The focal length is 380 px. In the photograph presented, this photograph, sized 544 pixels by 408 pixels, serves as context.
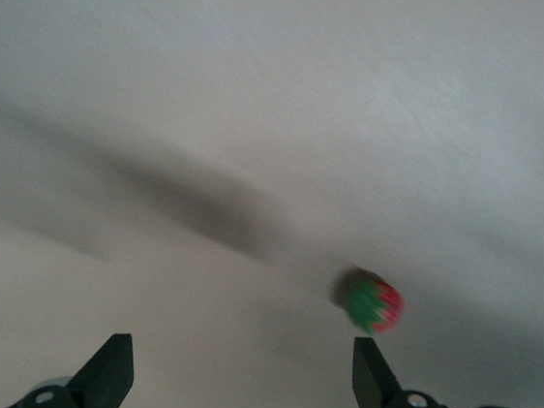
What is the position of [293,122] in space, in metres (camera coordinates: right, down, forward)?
(0.011, -0.043, 0.199)

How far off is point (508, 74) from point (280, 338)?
0.200 metres

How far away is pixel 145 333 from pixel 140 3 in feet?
0.626

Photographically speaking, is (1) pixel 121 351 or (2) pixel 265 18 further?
(2) pixel 265 18

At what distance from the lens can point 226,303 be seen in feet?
0.770

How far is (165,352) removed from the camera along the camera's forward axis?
0.246m

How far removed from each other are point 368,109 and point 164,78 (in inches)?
4.16

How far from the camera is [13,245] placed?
0.217 meters

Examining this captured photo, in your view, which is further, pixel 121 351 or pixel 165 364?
pixel 165 364

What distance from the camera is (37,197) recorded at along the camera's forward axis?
0.207 metres

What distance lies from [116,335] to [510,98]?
220 mm

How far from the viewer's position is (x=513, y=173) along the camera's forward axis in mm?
212

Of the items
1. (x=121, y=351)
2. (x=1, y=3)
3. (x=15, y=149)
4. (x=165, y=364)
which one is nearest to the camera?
(x=121, y=351)

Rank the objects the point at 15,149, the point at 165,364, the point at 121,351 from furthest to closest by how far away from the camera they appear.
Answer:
the point at 165,364
the point at 15,149
the point at 121,351

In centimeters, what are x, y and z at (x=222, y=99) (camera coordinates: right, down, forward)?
(-2.6, -5.3, 19.4)

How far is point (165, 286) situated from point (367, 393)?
14.3 cm

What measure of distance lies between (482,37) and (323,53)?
79mm

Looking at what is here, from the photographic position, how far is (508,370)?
261 millimetres

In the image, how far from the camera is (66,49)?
184 millimetres

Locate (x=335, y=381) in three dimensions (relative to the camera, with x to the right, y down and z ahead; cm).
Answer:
(4.4, 12.4, 25.9)

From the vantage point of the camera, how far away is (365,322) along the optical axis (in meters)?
0.223

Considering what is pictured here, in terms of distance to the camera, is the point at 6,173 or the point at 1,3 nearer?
the point at 1,3

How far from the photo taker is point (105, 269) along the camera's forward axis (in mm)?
224
